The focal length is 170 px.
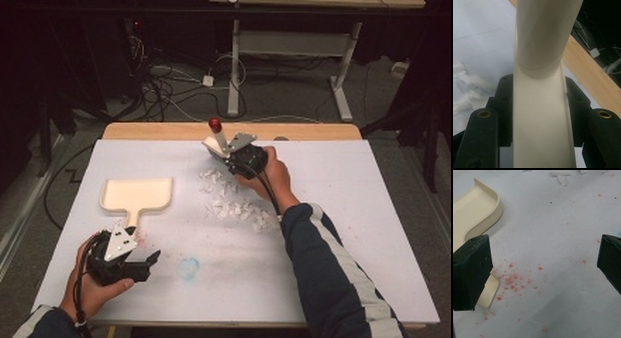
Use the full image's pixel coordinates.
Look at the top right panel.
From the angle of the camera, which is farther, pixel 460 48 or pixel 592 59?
pixel 592 59

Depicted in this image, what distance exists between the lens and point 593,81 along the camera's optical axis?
280 millimetres

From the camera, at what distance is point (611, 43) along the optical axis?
1495mm

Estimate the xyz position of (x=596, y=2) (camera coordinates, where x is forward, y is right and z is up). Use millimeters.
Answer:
(1527, 529, 725)

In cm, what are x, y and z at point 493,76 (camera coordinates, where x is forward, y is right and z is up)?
(17.7, -4.7, 0.8)

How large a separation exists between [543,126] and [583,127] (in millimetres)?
19

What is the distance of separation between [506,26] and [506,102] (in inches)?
6.88

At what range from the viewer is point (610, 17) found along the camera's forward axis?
1464 mm

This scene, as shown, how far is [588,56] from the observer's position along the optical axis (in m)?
0.31

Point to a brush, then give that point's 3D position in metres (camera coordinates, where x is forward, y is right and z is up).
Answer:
[543, 69], at (0.093, 0.003, 0.008)

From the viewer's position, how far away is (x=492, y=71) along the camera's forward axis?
0.589ft

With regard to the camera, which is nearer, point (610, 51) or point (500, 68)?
point (500, 68)

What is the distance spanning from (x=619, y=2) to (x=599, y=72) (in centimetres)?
136.3

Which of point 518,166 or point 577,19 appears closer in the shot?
point 518,166

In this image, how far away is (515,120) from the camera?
7.8 cm

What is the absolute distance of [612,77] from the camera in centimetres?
152.2

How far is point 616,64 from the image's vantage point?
1.40 meters

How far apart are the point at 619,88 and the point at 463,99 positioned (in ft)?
0.85
